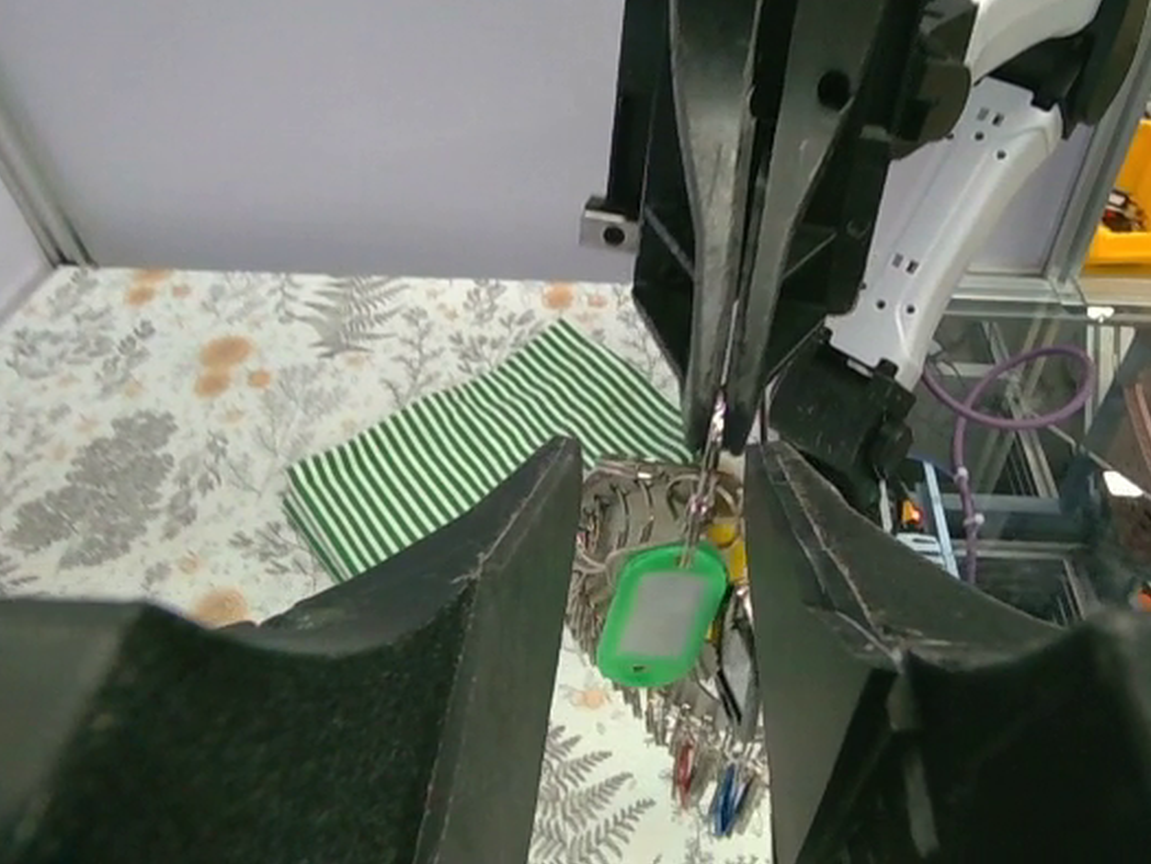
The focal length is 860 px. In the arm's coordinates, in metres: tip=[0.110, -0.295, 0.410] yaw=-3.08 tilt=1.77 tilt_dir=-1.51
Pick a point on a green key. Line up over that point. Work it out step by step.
Green key: at (665, 601)
Spot straight below the gripper: (656, 539)
Error right in the picture ≈ 0.002 m
Error up in the picture ≈ -0.007 m
Picture right, in the arm's axes = (cos(yaw), sin(yaw)) = (cos(-3.08), sin(-3.08)) = (-0.998, -0.062)
Picture up, in the arm's axes = (-sin(yaw), cos(yaw)) = (0.062, -0.998)
Move = error right · picture right + error up · picture up = 0.002 · (-0.998, -0.062) + (-0.007) · (0.062, -0.998) = (-0.002, 0.007) m
Target = tip + move = (0.110, -0.295) + (-0.002, 0.007) = (0.108, -0.288) m
Length of the move = √((-0.002)² + 0.007²) = 0.007 m
Lined up to begin with (within 0.02 m)? 0.007 < 0.02, so yes
